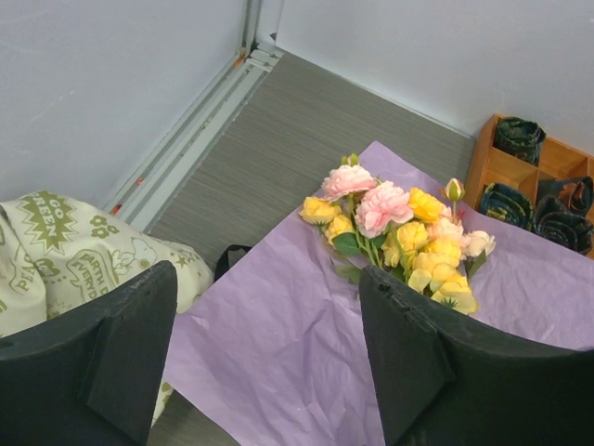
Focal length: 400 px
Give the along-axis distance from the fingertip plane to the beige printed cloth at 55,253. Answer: 12.9cm in the pointing direction.
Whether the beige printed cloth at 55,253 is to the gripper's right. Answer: no
